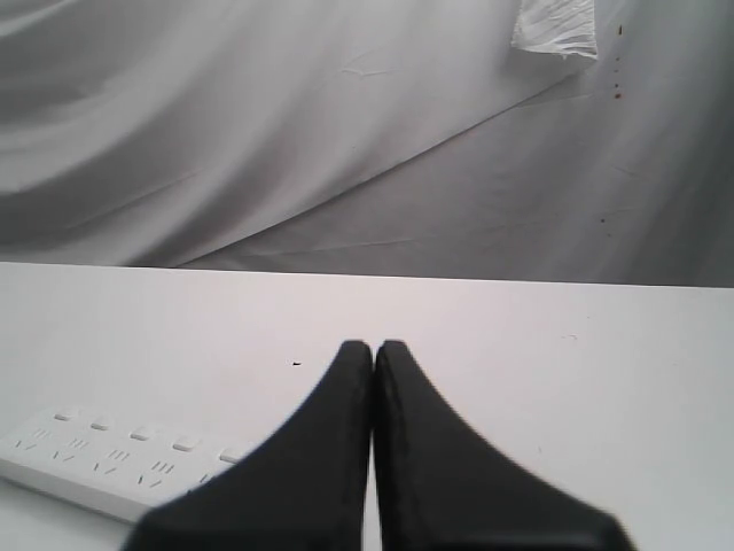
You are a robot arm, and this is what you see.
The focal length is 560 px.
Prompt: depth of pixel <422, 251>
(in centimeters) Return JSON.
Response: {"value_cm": 129.3}

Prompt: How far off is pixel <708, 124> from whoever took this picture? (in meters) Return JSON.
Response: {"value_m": 1.048}

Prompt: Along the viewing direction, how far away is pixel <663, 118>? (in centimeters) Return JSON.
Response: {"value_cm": 106.7}

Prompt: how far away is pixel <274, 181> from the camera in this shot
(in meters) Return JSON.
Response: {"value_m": 1.324}

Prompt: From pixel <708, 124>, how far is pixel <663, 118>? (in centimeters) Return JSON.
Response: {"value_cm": 7.6}

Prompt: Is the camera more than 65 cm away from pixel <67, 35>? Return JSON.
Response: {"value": true}

